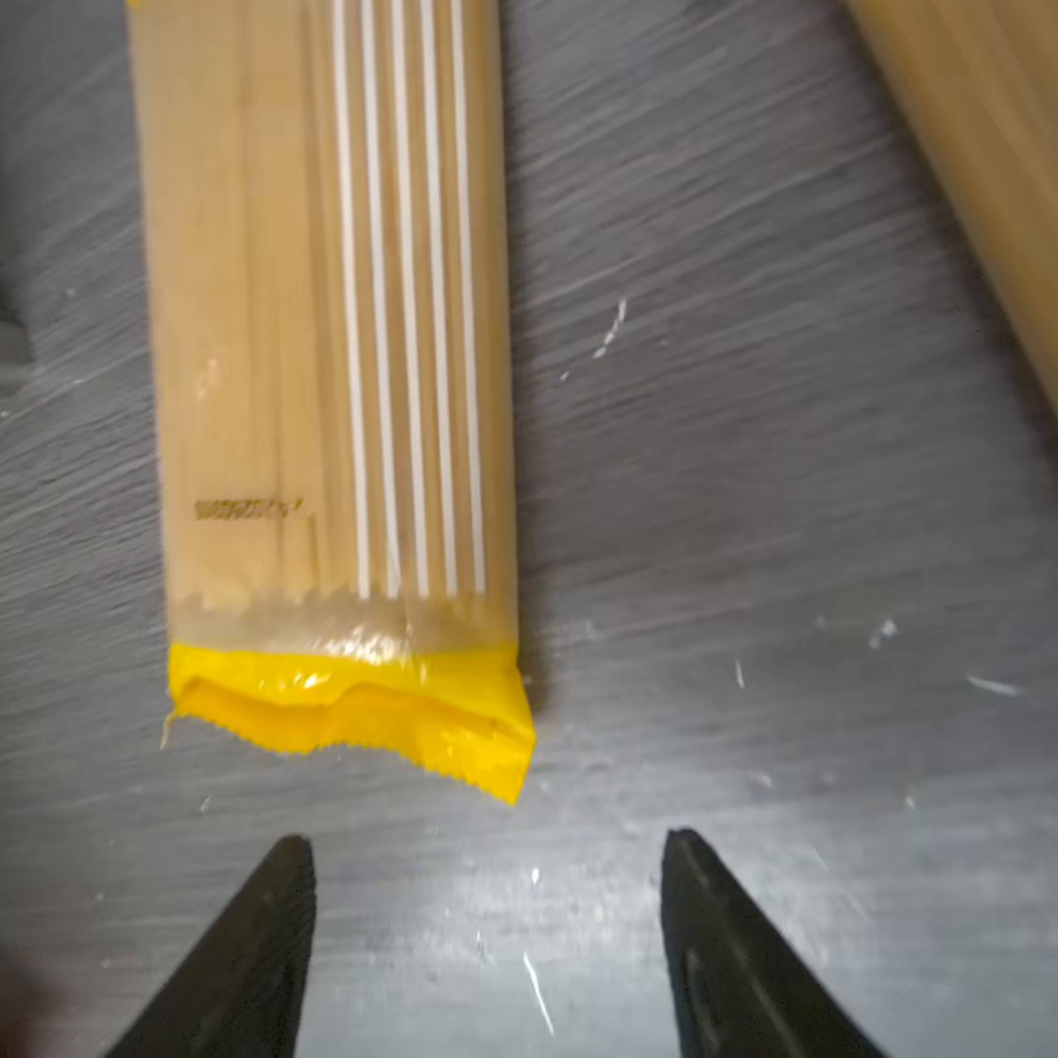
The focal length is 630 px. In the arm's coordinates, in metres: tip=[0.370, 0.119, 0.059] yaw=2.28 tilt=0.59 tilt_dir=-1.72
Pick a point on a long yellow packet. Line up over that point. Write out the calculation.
Long yellow packet: at (313, 36)
Going straight down, the gripper lands at: (570, 739)
Gap right in the picture ≈ -0.042 m
Gap up in the picture ≈ 0.134 m
Picture right, in the arm's axes = (cos(yaw), sin(yaw)) = (cos(2.28), sin(2.28)) = (-0.651, 0.759)
Picture up, in the arm's axes = (-sin(yaw), cos(yaw)) = (-0.759, -0.651)
Move = gap right · picture right + gap up · picture up = -0.042 · (-0.651, 0.759) + 0.134 · (-0.759, -0.651) = (-0.074, -0.119) m
New position = tip + move = (0.370, 0.119) + (-0.074, -0.119) = (0.296, 0.000) m
Distance to move = √((-0.074)² + (-0.119)²) = 0.140 m
Lined up already (within 0.02 m)? 0.140 ≥ 0.02, so no
